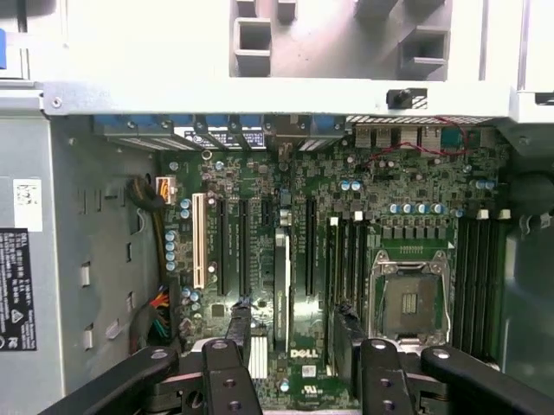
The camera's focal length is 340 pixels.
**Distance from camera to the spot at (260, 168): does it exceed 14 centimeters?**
yes

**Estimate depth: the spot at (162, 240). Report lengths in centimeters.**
Close to 31.4 centimeters.

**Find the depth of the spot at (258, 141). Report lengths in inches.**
Around 9.8 inches.

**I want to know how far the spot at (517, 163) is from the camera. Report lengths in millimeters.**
Looks like 303 millimeters.

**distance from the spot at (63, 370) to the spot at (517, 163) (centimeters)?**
Close to 37.5 centimeters.

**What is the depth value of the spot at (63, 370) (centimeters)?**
About 17.8 centimeters.

